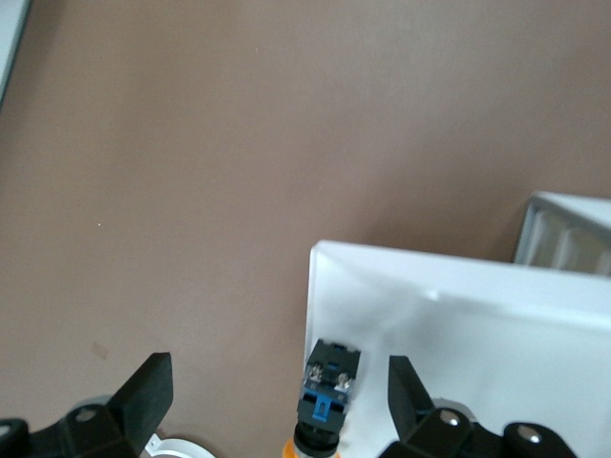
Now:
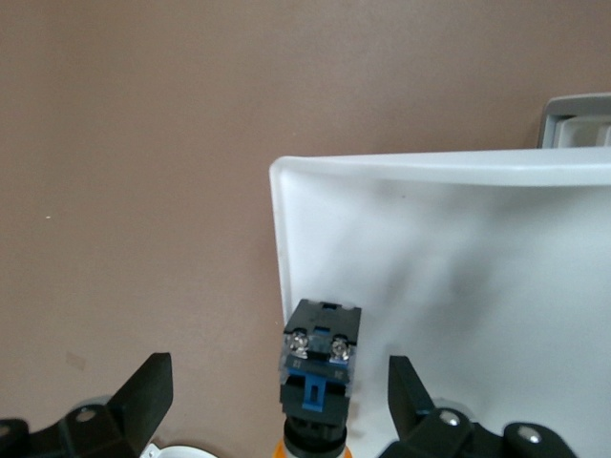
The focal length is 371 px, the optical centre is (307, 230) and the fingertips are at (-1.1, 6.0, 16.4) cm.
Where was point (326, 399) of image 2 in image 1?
[329, 413]
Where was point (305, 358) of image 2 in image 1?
[319, 383]
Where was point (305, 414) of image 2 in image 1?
[313, 422]
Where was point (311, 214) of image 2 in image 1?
[337, 282]
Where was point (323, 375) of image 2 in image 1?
[329, 396]
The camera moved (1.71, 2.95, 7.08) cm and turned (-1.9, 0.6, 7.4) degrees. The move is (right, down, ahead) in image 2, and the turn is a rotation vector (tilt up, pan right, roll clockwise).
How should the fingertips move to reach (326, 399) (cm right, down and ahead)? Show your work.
In image 1: (329, 413)
Lens distortion: small
Without the rotation = (329, 413) rotated by (1.9, -0.6, -7.4) degrees = (347, 394)
Parallax in x = 347 - 326 = 21 px
Pixels from centre = 347 - 307 = 40 px
Depth = (focal length × move right - pixels from centre × move ahead) / parallax = (371 × 1.71 - 40 × 7.08) / 21 = (634.41 - 283.2) / 21 = 351.21 / 21 = 16.7 cm
Right of the camera = (x - centre x) × depth / focal length = (326 - 307) × 16.7 / 371 = 0.9 cm
Down from the camera = (y - centre y) × depth / focal length = (399 - 230) × 16.7 / 371 = 7.6 cm
From the fingertips = (right, down, depth) - fingertips = (0.9, 7.6, 16.7) - (-1.1, 6.0, 16.4) = (2.0, 1.6, 0.3) cm
Would the fingertips close on that exact spot? maybe
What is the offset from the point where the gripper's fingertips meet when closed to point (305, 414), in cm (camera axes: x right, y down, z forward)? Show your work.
In image 1: (313, 422)
Lens distortion: small
Without the rotation = (313, 422) rotated by (1.9, -0.6, -7.4) degrees = (333, 405)
Parallax in x = 333 - 305 = 28 px
Pixels from centre = 333 - 307 = 26 px
Depth = (focal length × move right - pixels from centre × move ahead) / parallax = (371 × 1.71 - 26 × 7.08) / 28 = (634.41 - 184.08) / 28 = 450.33 / 28 = 16.1 cm
Right of the camera = (x - centre x) × depth / focal length = (305 - 307) × 16.1 / 371 = -0.1 cm
Down from the camera = (y - centre y) × depth / focal length = (414 - 230) × 16.1 / 371 = 8.0 cm
From the fingertips = (right, down, depth) - fingertips = (-0.1, 8.0, 16.1) - (-1.1, 6.0, 16.4) = (1.0, 2.0, -0.3) cm
Would the fingertips close on that exact spot? no
